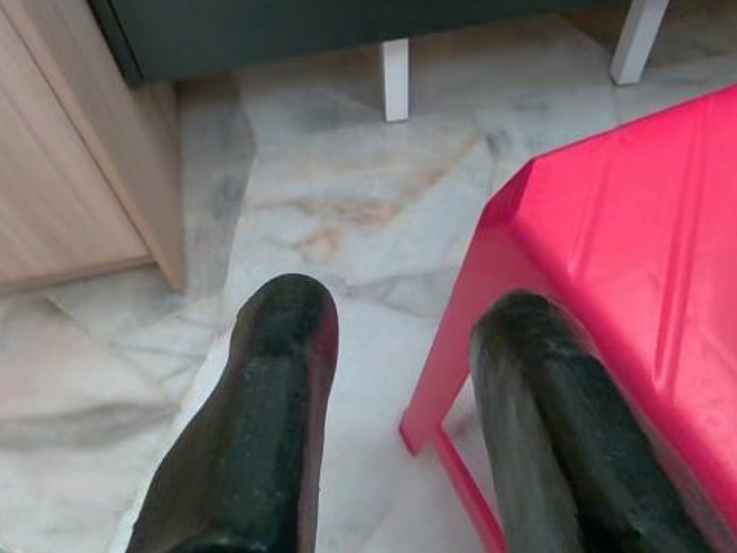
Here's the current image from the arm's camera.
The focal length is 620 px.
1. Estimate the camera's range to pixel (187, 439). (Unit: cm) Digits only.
6.8
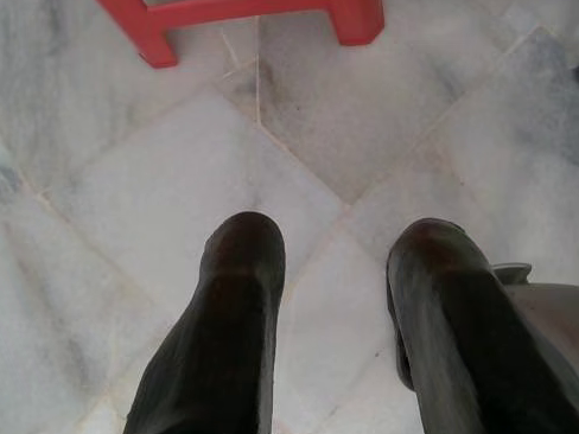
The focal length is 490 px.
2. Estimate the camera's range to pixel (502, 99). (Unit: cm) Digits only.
61.7
